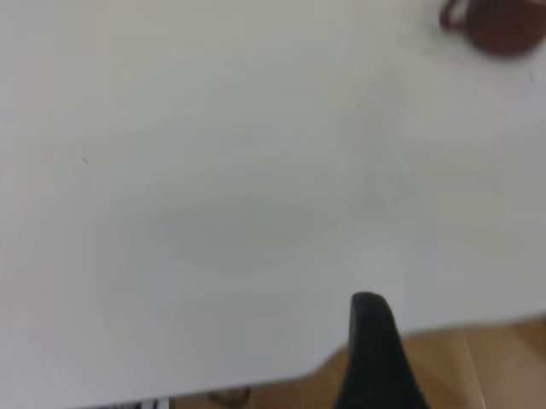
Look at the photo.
Relative to the camera, the red cup seen at (503, 26) sits at a depth of 534 millimeters.
From the viewpoint of this photo, pixel (35, 303) is 469 millimeters away.
Out of pixel (227, 29) and pixel (2, 380), closest to the camera is pixel (2, 380).
The image puts pixel (259, 93) at a depth of 559 millimeters.
